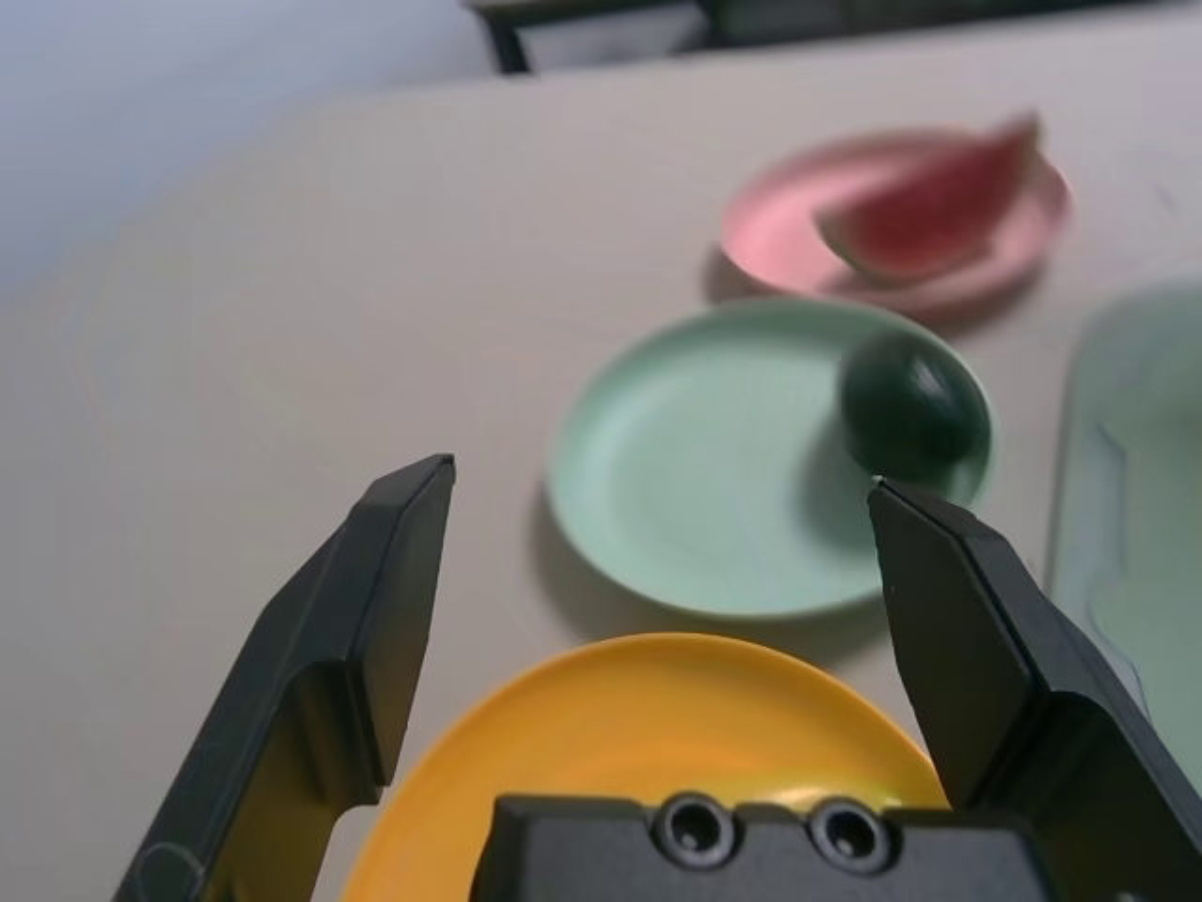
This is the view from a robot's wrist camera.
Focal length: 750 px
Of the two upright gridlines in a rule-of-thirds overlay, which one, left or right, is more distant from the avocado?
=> left
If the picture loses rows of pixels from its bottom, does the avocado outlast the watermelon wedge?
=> no
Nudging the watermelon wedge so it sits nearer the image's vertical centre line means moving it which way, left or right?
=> left
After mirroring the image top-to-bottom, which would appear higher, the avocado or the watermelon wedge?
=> the avocado
